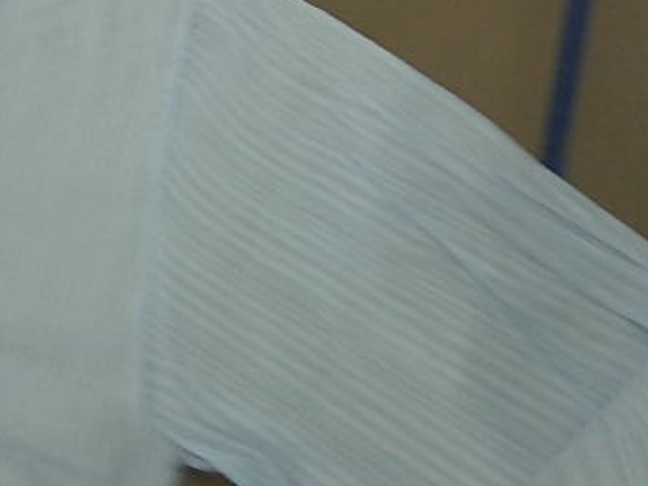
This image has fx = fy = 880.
The real-world distance between the surface at column 549, row 323 and the surface at column 485, row 185 is approximately 6 cm.
From the camera's viewpoint, the closer of the surface at column 366, row 90 and the surface at column 645, row 178 is the surface at column 645, row 178.
When the surface at column 326, row 71 and the surface at column 586, row 206 are compared by camera distance, the farther is the surface at column 326, row 71.
The camera's distance to the surface at column 366, row 248 comes out to 34 cm.
The Euclidean distance from the surface at column 366, row 90 to the surface at column 326, row 71 measures 2 cm.
distance from the surface at column 366, row 248 to the surface at column 645, row 178 is roughly 11 cm
Measured from the camera, the surface at column 485, row 185 is 33 cm away.
From the look of it, the surface at column 549, row 323 is 31 cm from the camera.
